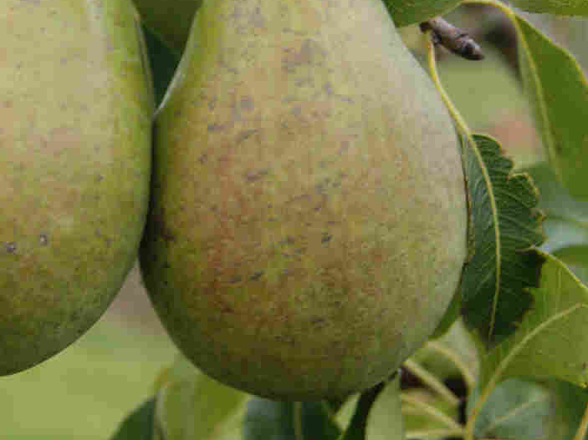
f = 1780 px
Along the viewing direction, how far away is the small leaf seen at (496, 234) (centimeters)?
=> 39.3 centimeters
